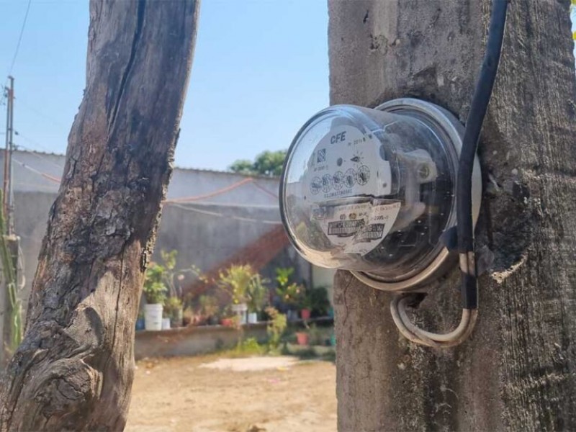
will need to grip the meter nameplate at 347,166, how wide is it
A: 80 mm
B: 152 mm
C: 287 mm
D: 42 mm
A: 80 mm
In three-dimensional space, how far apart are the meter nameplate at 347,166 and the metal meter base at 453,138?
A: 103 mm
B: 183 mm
A: 103 mm
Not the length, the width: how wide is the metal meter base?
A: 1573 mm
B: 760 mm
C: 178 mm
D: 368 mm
C: 178 mm
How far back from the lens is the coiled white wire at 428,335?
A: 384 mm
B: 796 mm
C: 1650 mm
B: 796 mm
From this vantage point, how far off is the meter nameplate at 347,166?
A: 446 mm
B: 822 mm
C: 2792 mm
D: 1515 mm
B: 822 mm
